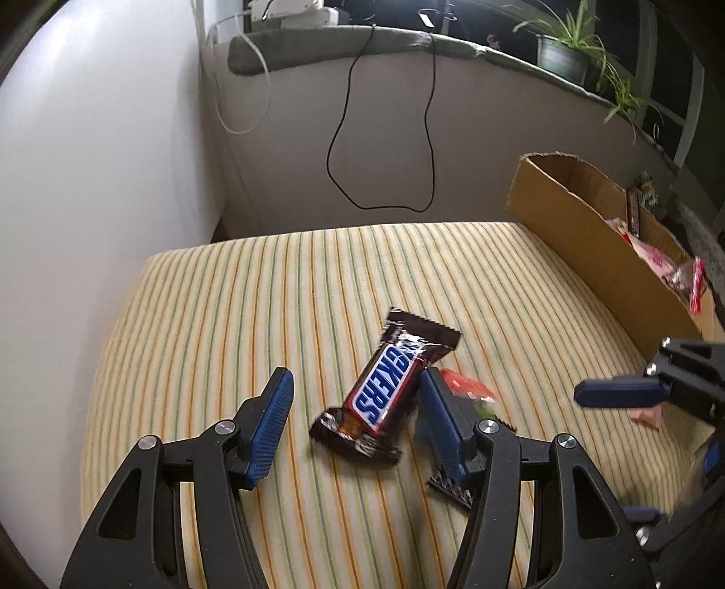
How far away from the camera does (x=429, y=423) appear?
9.6 cm

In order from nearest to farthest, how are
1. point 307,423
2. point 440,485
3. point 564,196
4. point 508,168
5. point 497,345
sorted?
point 440,485, point 307,423, point 497,345, point 564,196, point 508,168

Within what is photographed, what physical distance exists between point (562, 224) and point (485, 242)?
78 mm

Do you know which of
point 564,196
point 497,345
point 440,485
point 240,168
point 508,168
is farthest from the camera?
point 508,168

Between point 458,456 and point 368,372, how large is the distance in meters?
0.06

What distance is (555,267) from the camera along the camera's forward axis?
0.20m

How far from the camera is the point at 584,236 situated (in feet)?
0.56

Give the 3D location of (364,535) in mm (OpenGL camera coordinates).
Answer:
(3, -100, -87)

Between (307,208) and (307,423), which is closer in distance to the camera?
(307,423)

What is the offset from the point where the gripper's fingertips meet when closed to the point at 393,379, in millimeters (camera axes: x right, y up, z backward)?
(16, 0, 11)

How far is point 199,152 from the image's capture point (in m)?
0.34

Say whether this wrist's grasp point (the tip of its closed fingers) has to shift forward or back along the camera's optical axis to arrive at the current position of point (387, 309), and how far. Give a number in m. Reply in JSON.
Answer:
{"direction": "forward", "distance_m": 0.033}

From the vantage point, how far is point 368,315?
16.1 centimetres

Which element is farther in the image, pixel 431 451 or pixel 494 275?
pixel 494 275

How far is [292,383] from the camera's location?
11.5cm

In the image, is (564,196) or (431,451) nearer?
(431,451)

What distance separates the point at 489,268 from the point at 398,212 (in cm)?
39.9

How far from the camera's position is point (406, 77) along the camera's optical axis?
344 millimetres

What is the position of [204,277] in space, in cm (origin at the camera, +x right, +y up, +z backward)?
(-10.8, 1.6, -17.6)

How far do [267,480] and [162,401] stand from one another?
0.244ft

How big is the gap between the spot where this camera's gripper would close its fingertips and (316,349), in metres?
0.03

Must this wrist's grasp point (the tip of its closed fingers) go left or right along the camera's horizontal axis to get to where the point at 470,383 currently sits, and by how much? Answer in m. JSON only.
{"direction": "right", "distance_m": 0.056}

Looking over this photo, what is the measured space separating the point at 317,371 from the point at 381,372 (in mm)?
35

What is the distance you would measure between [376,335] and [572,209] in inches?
7.57

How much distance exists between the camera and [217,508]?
0.04 meters

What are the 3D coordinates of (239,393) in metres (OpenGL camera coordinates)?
(-0.060, -0.047, -0.128)

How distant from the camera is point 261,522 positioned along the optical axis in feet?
0.29
